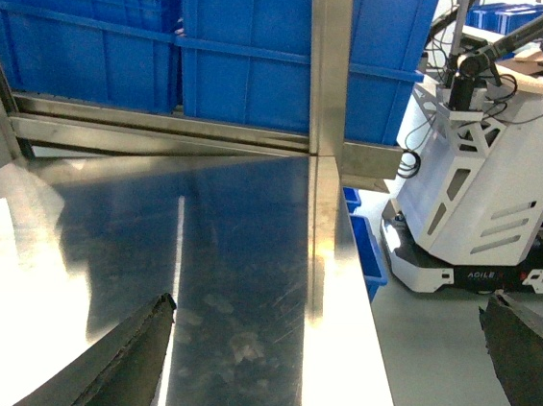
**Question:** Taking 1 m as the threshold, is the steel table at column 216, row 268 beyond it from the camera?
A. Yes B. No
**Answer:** B

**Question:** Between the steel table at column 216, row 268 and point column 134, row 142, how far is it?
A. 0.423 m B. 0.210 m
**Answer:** A

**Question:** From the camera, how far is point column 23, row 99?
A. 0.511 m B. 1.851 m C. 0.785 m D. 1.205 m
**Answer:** C

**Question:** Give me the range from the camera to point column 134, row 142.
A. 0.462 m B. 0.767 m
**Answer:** B

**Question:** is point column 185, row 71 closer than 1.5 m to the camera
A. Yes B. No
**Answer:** A

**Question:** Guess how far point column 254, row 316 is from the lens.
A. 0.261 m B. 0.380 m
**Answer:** B

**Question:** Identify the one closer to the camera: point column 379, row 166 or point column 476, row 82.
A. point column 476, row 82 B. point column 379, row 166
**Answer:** B

